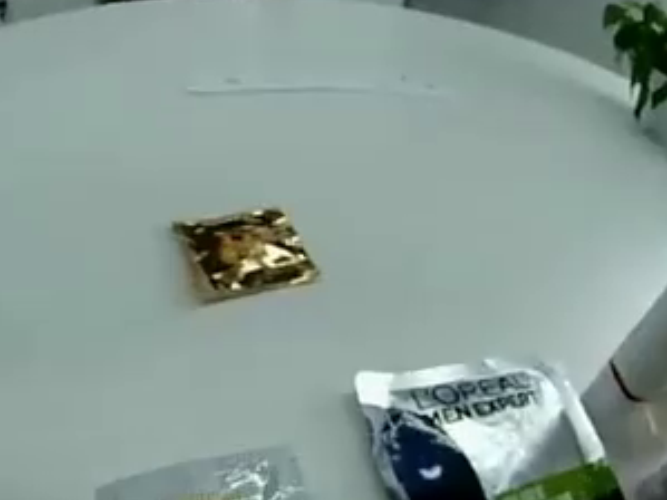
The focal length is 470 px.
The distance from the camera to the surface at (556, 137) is 51.1 centimetres.
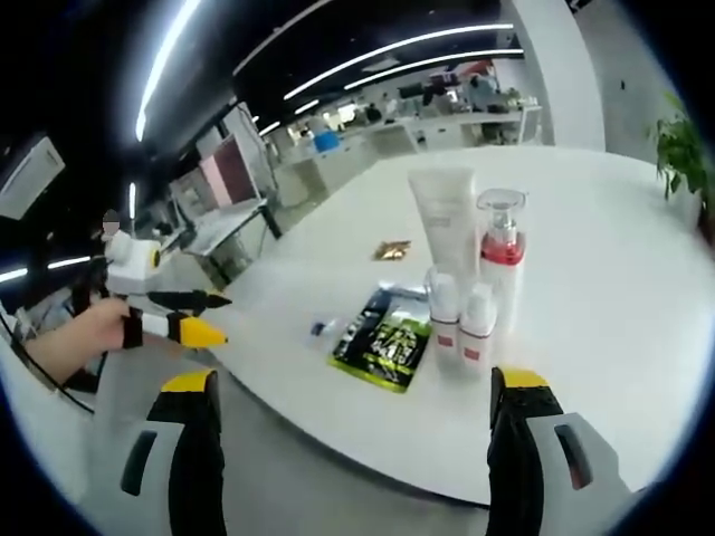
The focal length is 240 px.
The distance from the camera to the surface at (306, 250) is 59.3 centimetres.
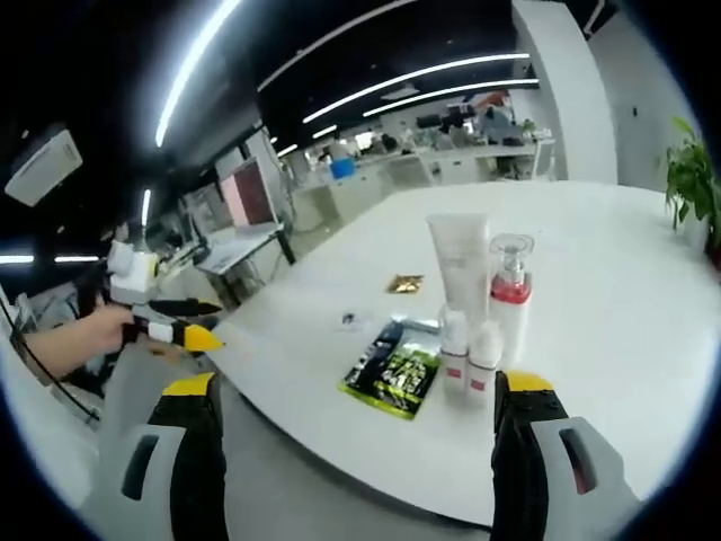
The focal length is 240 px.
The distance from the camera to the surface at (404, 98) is 345.6 centimetres.
